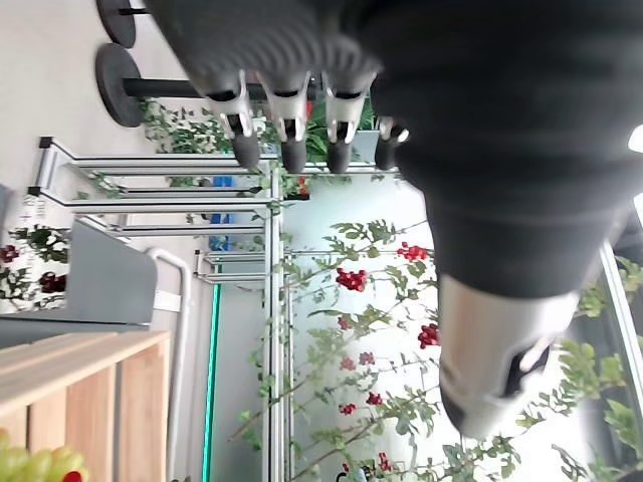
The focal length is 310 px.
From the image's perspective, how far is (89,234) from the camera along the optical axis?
459mm

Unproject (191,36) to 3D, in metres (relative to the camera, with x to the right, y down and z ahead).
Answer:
(-0.031, -0.050, 0.070)

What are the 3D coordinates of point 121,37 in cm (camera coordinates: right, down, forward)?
(-78.9, -84.6, 119.1)

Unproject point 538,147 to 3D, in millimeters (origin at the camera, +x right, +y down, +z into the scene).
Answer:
(34, -18, 51)

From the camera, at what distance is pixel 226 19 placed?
0.216 ft

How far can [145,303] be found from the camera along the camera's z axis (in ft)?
1.943

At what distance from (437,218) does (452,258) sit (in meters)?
0.010

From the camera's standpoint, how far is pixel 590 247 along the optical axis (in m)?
0.061

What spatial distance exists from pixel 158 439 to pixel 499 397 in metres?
0.416

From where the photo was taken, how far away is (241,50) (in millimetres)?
73

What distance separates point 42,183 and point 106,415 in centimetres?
74.3

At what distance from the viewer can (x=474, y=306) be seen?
0.246 feet

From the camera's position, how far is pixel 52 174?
0.823 meters

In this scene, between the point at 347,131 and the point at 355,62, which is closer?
the point at 355,62

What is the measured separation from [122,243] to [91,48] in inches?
37.24

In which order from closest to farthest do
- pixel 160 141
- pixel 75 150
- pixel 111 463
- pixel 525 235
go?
pixel 525 235 → pixel 111 463 → pixel 75 150 → pixel 160 141

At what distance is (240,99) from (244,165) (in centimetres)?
5.5

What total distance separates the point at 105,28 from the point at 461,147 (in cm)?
157.6

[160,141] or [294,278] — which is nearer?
[294,278]

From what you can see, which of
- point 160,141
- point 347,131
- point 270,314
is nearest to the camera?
point 347,131

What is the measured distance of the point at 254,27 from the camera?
6.6cm

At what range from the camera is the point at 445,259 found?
0.075m

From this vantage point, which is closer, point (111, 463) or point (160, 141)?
point (111, 463)
